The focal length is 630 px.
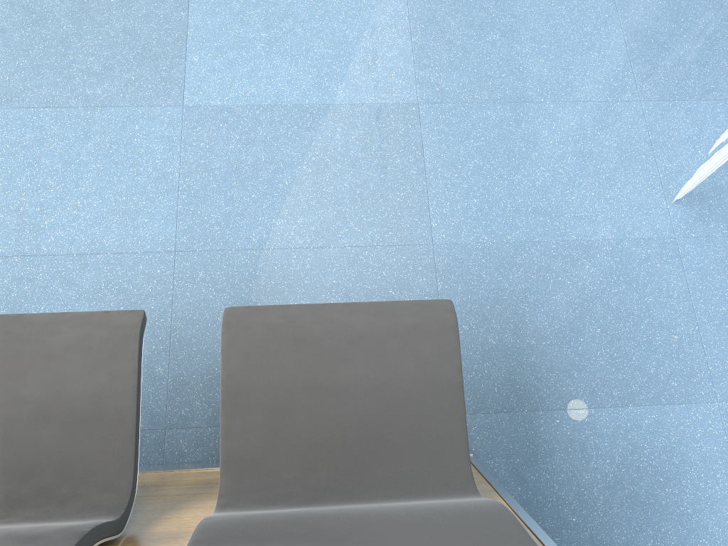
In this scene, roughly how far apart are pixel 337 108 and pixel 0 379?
122cm

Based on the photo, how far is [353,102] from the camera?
2002 millimetres

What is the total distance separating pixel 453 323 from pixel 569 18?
4.61 ft

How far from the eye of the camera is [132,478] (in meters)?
1.20

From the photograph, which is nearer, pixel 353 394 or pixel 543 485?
pixel 353 394

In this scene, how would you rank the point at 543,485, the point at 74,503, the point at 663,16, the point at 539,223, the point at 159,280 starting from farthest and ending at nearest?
the point at 663,16
the point at 539,223
the point at 159,280
the point at 543,485
the point at 74,503

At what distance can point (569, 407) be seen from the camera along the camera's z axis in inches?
66.5

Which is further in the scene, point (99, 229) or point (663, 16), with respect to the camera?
point (663, 16)

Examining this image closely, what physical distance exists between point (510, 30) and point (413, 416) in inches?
58.1

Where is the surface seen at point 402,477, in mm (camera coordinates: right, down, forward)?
(74, 397, 1224)

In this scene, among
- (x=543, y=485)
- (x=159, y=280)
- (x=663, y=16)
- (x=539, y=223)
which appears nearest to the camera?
(x=543, y=485)

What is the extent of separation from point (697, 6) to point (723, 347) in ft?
4.12

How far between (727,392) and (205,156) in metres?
1.63

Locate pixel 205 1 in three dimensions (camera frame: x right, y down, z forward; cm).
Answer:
(-53, -91, 211)

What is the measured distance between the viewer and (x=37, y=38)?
2.02 meters

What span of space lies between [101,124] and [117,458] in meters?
1.12

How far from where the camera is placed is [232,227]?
5.97ft

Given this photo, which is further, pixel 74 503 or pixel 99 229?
pixel 99 229

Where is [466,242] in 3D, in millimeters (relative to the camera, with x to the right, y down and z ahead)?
(301, -89, 1848)

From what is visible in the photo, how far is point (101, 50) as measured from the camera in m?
2.02

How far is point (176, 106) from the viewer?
196cm

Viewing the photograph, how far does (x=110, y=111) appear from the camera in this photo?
76.3 inches

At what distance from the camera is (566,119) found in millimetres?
2027
